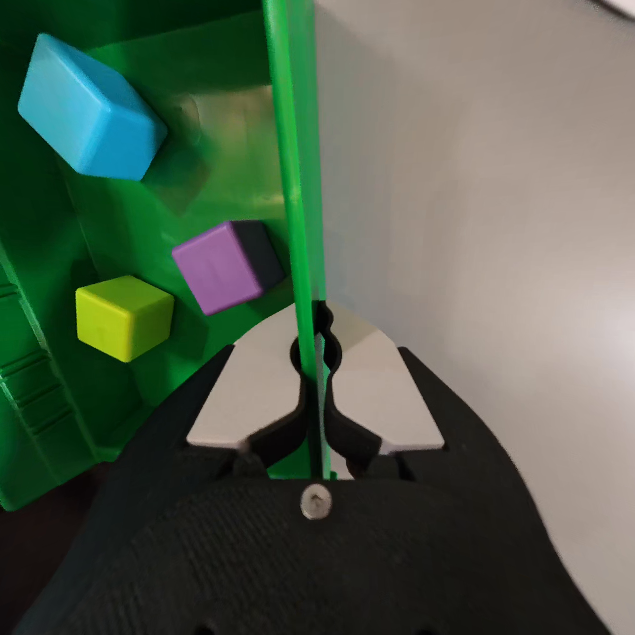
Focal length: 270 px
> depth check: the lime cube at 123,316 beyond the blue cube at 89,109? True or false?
True.
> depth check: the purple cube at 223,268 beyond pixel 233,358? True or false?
True.
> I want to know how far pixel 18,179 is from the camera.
Depth: 14.9 cm.
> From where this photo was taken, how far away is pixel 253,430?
The camera is 6.7 cm from pixel 253,430.
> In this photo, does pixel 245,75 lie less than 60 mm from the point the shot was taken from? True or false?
False.
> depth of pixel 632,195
That's 12.9 cm.
